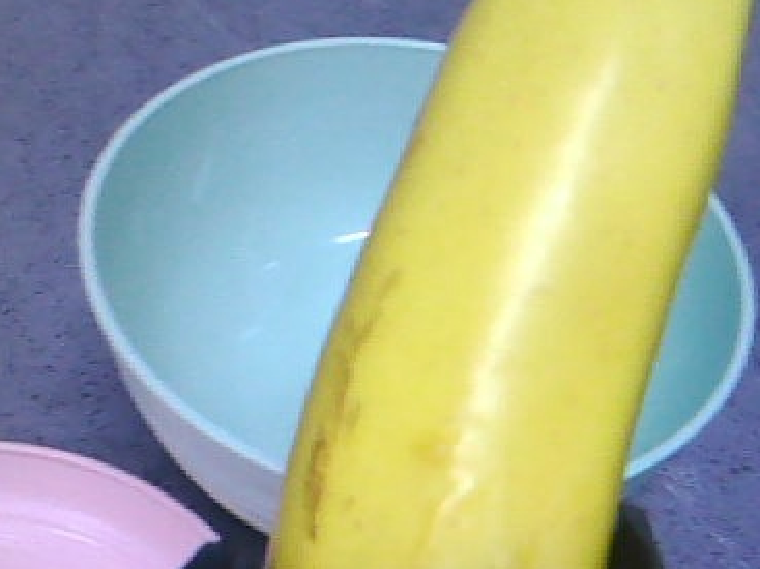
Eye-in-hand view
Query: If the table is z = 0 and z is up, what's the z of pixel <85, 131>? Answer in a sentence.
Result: It's 0.0 cm up.
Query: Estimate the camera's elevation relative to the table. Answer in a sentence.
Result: The camera is at 29.1 cm.
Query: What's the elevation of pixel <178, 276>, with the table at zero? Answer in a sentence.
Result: Its height is 4.6 cm.
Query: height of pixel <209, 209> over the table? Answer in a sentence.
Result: Its height is 5.4 cm.
